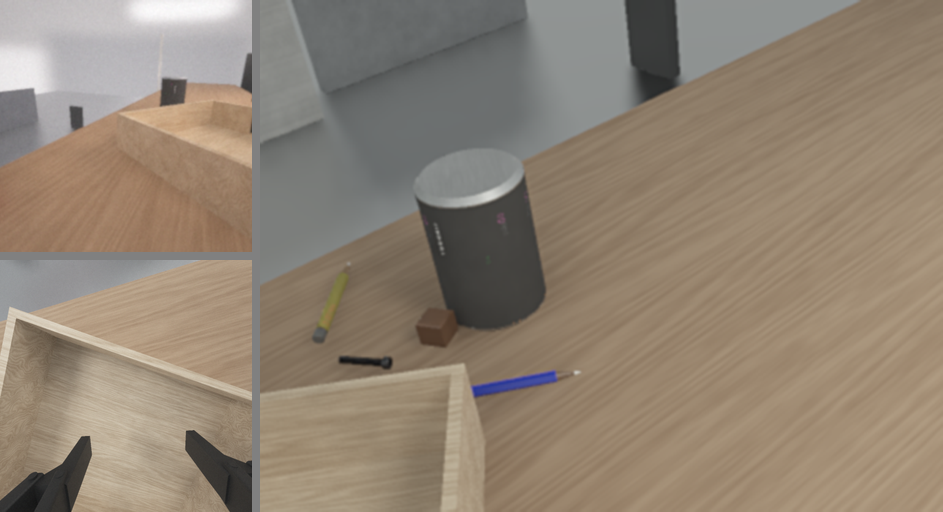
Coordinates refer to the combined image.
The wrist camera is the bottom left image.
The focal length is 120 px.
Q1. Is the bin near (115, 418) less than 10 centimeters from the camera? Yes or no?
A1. No.

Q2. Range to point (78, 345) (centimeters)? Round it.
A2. 16

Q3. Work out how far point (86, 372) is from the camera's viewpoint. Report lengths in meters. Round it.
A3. 0.16

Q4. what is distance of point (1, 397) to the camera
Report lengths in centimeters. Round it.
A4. 11

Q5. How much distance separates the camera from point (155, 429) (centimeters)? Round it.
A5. 17

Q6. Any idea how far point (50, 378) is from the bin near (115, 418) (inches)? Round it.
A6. 4

